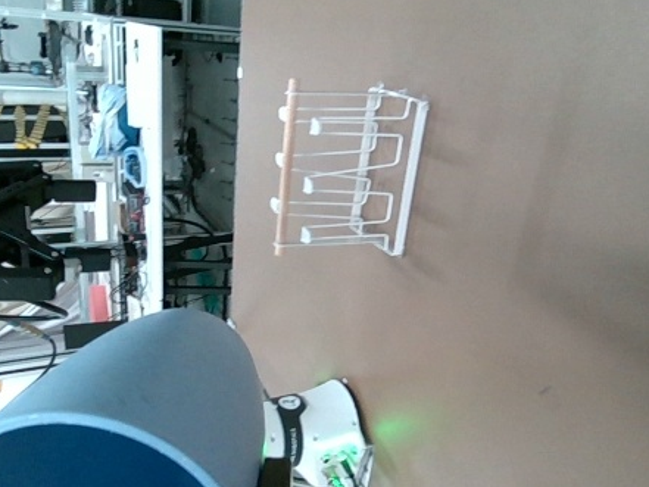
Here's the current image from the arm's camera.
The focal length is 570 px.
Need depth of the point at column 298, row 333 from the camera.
50 in
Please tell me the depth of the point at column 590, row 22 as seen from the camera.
23 in
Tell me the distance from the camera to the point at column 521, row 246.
27 in
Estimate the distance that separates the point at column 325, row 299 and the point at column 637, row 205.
27 in
